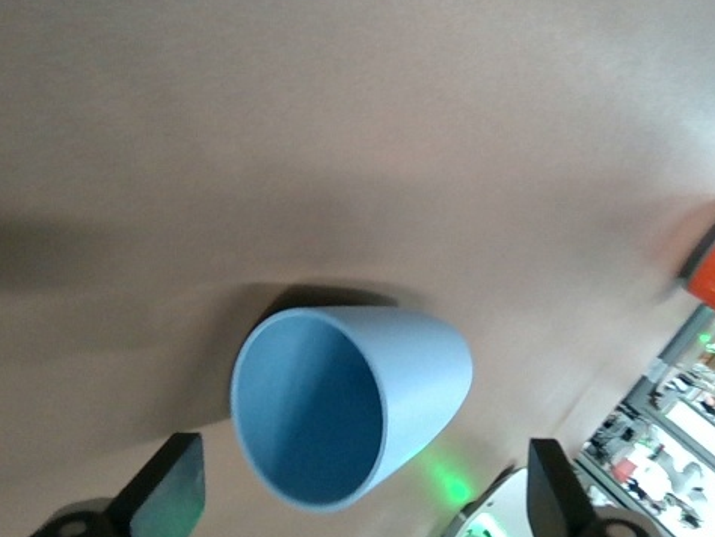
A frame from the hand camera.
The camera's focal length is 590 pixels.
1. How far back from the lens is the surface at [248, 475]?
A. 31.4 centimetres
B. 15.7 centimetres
A
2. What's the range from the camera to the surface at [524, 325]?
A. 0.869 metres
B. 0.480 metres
B
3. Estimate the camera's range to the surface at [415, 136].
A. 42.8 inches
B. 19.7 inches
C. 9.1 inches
C
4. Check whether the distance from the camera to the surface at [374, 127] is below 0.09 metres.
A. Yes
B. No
B
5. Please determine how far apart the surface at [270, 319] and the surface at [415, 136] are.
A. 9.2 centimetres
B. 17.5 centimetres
A
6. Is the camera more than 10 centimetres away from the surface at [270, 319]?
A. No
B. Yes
B
